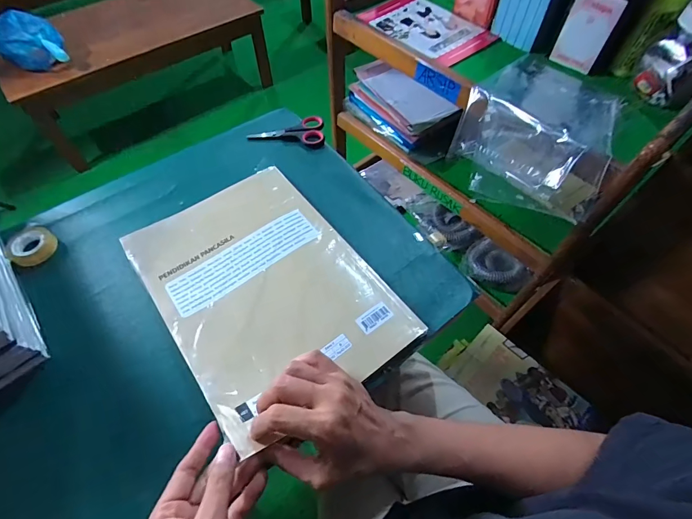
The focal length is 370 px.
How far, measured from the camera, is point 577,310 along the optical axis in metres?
0.810

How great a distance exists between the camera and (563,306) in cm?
84.0

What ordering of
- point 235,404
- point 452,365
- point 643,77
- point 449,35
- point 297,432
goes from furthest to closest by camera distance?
point 452,365 > point 449,35 > point 643,77 > point 235,404 > point 297,432

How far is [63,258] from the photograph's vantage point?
1.450ft

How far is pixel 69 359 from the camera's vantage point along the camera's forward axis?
0.378 meters

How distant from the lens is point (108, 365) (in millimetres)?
375

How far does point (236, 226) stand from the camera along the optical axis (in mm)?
447

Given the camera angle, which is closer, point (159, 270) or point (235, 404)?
point (235, 404)

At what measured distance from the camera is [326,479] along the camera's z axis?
11.66 inches

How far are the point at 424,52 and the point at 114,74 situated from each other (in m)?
1.347

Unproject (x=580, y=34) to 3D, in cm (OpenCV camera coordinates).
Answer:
(43.8, -42.0, 69.6)

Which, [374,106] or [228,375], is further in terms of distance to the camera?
[374,106]

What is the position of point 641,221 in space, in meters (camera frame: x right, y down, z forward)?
(0.553, -0.071, 0.697)

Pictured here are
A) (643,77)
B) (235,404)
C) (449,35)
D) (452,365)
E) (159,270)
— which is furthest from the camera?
(452,365)

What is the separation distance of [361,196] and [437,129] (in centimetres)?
56.8

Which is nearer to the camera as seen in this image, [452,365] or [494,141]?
[494,141]

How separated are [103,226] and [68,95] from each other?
4.490 ft

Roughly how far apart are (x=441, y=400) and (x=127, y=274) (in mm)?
425

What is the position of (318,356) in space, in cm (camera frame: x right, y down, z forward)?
(-2.4, 8.8, 33.7)

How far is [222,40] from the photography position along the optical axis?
1.604 metres

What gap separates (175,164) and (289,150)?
0.156 meters

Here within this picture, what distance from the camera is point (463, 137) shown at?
72.0 cm

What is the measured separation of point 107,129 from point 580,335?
1.850m
